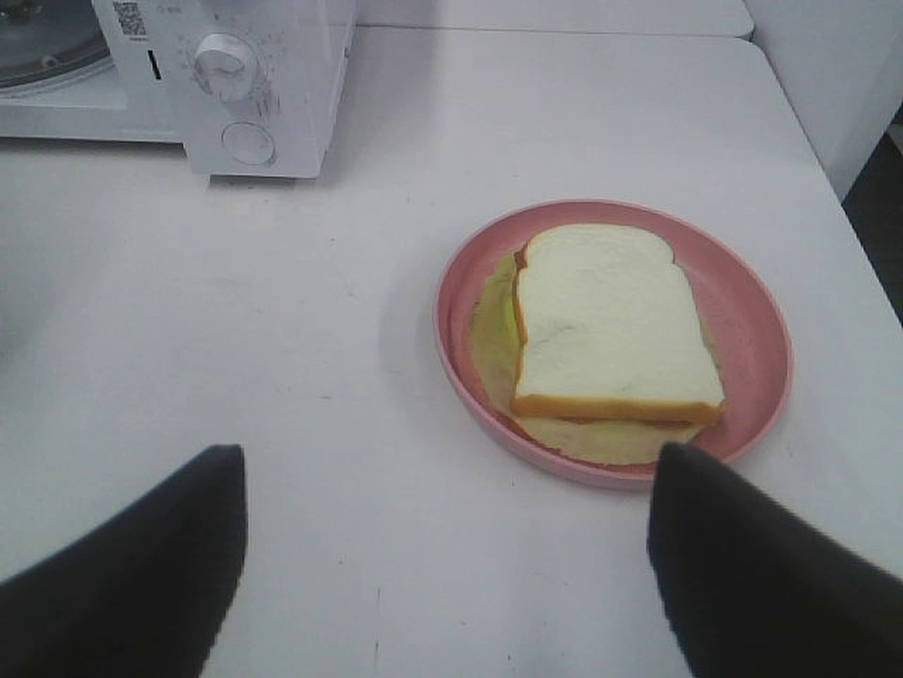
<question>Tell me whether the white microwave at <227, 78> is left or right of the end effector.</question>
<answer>Hmm, left.</answer>
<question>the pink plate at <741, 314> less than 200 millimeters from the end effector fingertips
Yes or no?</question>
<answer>no</answer>
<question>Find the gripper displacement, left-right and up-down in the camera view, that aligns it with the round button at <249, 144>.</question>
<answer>It needs 133 millimeters to the left and 5 millimeters up.</answer>
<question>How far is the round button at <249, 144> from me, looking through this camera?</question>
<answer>495 millimeters.</answer>
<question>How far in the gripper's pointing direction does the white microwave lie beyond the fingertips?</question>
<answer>Roughly 360 millimeters.</answer>
